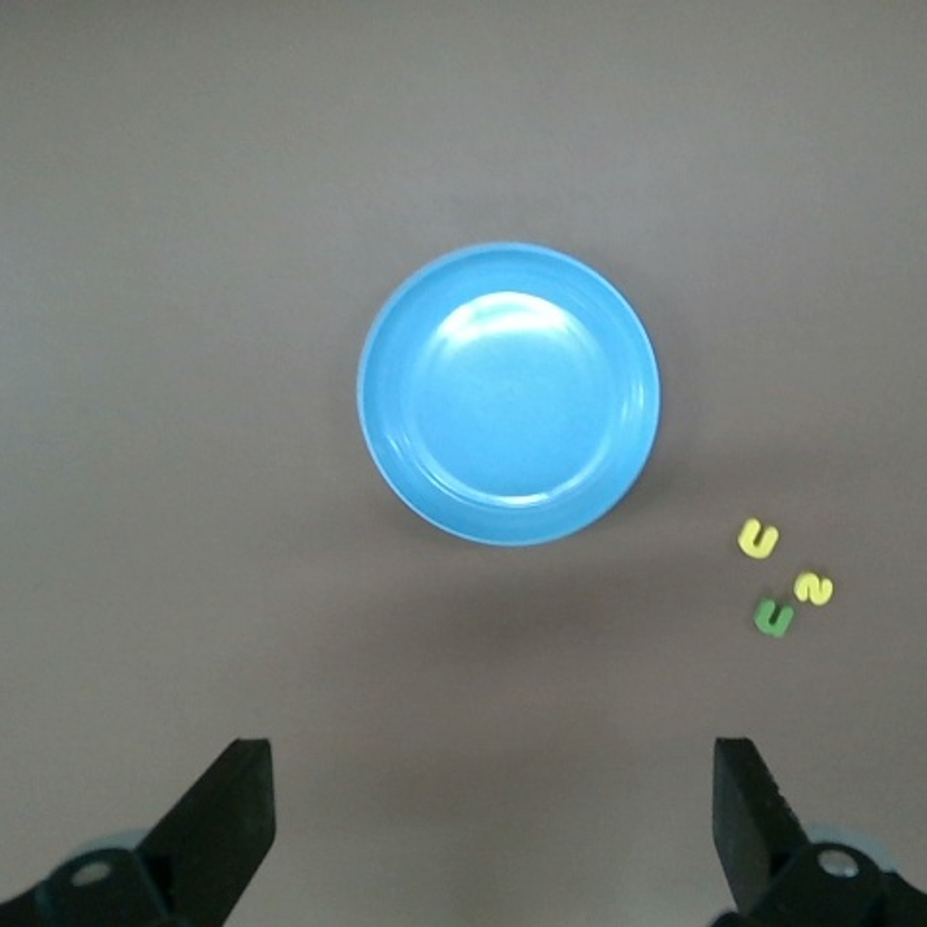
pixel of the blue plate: (x=508, y=391)
